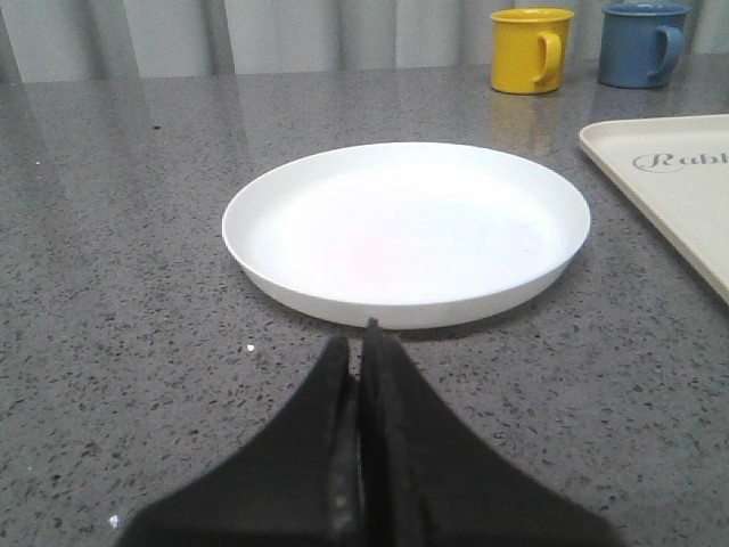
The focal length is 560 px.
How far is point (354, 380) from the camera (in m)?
0.113
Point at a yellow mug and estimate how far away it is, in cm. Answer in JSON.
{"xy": [532, 48], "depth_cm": 51.9}
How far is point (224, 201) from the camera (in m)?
0.361
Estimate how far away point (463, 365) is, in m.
0.210
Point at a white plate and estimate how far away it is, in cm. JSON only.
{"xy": [407, 228], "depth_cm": 30.7}
